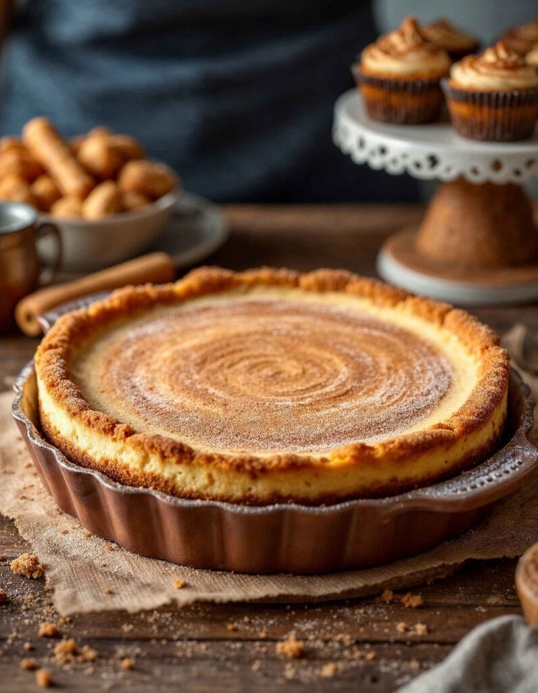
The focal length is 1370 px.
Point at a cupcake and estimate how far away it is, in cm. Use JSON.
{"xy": [403, 76], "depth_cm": 97.4}
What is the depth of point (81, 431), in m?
0.73
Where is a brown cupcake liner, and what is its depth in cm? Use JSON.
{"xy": [399, 98], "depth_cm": 97.2}
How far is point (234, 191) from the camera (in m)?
1.28
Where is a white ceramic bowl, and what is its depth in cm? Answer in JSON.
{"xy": [109, 235], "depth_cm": 100.8}
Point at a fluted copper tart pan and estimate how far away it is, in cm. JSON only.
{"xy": [282, 520], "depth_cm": 68.9}
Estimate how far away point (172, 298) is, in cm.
86.9
